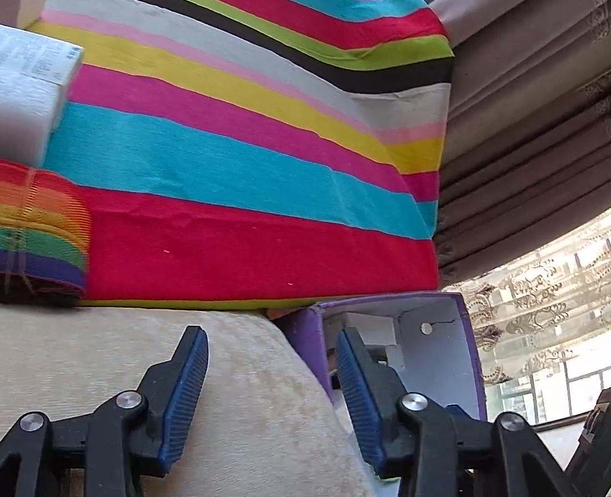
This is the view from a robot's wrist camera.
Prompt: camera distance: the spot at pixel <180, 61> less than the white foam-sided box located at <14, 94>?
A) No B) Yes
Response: A

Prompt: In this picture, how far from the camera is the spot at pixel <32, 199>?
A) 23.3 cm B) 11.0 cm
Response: B

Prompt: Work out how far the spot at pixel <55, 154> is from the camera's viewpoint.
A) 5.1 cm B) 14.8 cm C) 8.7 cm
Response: B

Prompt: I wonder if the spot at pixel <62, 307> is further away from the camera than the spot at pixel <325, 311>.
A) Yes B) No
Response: B

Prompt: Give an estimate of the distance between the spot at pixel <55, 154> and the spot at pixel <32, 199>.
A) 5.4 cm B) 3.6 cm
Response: A

